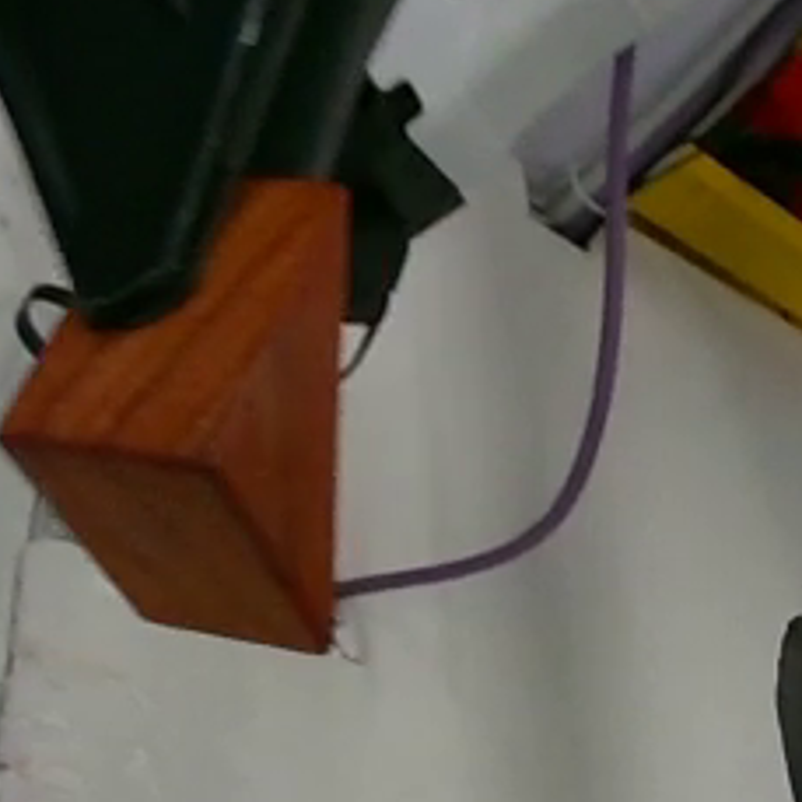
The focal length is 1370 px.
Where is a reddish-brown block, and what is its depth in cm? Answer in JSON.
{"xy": [180, 439], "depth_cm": 15.1}
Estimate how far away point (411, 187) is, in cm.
44.5
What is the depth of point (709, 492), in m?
0.79
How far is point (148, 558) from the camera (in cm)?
17.3
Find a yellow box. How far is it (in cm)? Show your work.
Position in the image: (702, 211)
Edges: (750, 296), (797, 222)
Span in the image = √((797 - 750)² + (296 - 222)²) = 88 px
Real span ≈ 6.3 cm
Depth = focal length · real span / span in the image = 1370 · 6.3 / 88 = 98.1 cm
